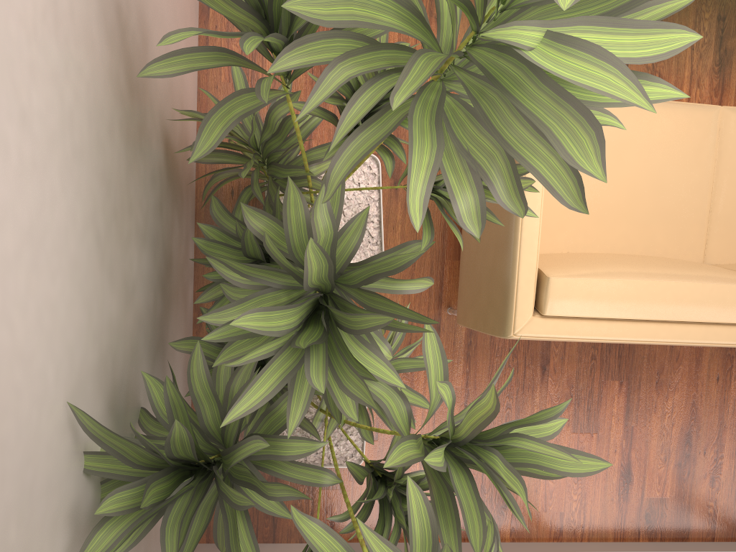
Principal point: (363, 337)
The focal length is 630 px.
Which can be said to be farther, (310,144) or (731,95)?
(731,95)

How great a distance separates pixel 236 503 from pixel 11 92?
81 cm

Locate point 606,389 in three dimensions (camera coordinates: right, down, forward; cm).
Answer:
(109, 23, 284)

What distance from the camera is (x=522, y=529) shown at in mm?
2870

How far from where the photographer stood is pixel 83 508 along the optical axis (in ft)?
4.17

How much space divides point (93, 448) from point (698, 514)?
9.03 ft

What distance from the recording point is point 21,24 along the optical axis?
917mm

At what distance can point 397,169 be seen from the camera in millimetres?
2638

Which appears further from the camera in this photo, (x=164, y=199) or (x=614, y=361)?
(x=614, y=361)

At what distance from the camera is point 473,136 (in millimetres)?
1117

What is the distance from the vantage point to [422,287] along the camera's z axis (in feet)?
5.59

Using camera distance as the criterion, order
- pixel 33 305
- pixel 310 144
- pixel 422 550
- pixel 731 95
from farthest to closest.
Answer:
pixel 731 95 > pixel 310 144 > pixel 422 550 > pixel 33 305

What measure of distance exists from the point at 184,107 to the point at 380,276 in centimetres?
124

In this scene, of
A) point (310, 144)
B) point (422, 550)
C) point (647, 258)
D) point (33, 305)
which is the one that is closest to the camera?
point (33, 305)

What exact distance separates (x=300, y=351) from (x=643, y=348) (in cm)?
206

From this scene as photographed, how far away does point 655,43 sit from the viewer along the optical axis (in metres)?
0.89

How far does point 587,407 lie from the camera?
9.33 ft

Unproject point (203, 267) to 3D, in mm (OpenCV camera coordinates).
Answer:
(-652, -286, 2593)

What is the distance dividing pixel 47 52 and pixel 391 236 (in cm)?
176

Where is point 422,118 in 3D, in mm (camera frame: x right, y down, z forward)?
(98, -364, 1052)

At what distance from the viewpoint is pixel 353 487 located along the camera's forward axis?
276cm

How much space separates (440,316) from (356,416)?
4.48ft

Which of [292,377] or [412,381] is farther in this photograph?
[412,381]
